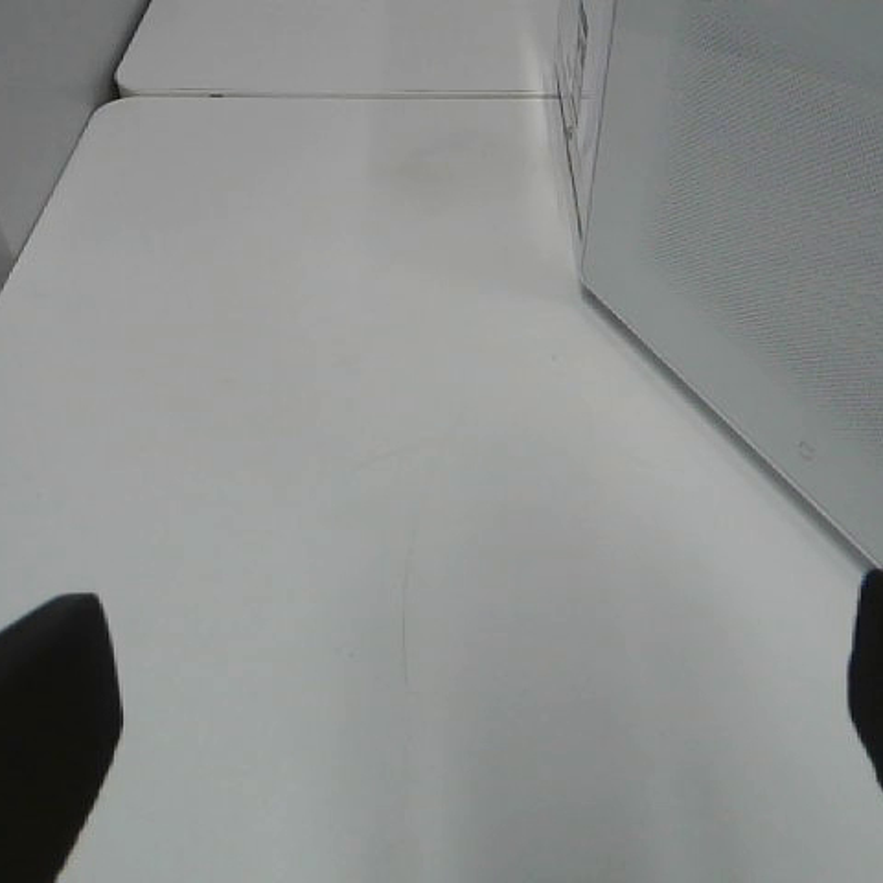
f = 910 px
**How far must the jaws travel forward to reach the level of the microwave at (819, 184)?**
Approximately 257 mm.

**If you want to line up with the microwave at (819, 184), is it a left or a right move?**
Hmm, right.

